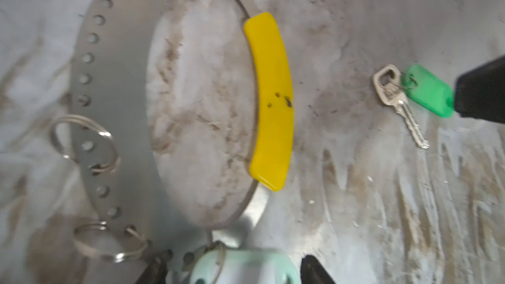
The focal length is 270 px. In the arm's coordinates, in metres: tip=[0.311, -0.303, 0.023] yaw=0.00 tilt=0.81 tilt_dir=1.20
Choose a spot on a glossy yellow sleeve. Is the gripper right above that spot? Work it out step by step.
Glossy yellow sleeve: pixel (270, 162)
Going straight down, the gripper lands at: (223, 273)
Gap right in the picture ≈ 0.024 m
Gap up in the picture ≈ 0.041 m
Picture right, in the arm's axes = (cos(yaw), sin(yaw)) = (cos(0.00), sin(0.00)) = (1.000, 0.000)
Picture up, in the arm's axes = (-sin(yaw), cos(yaw)) = (0.000, 1.000)
Move = gap right × picture right + gap up × picture up = 0.024 × (1.000, 0.000) + 0.041 × (0.000, 1.000) = (0.024, 0.041) m
New position = tip + move = (0.311, -0.303) + (0.024, 0.041) = (0.335, -0.262) m
Distance to move = √(0.024² + 0.041²) = 0.048 m
Lined up (within 0.02 m)? 0.048 ≥ 0.02, so no
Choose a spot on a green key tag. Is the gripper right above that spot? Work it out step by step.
Green key tag: pixel (426, 89)
Going straight down, the gripper lands at: (223, 273)
Gap right in the picture ≈ 0.137 m
Gap up in the picture ≈ 0.089 m
Picture right, in the arm's axes = (cos(yaw), sin(yaw)) = (cos(0.00), sin(0.00)) = (1.000, 0.000)
Picture up, in the arm's axes = (-sin(yaw), cos(yaw)) = (0.000, 1.000)
Move = gap right × picture right + gap up × picture up = 0.137 × (1.000, 0.000) + 0.089 × (0.000, 1.000) = (0.137, 0.089) m
New position = tip + move = (0.311, -0.303) + (0.137, 0.089) = (0.448, -0.214) m
Distance to move = √(0.137² + 0.089²) = 0.163 m
Lined up (within 0.02 m)? 0.163 ≥ 0.02, so no
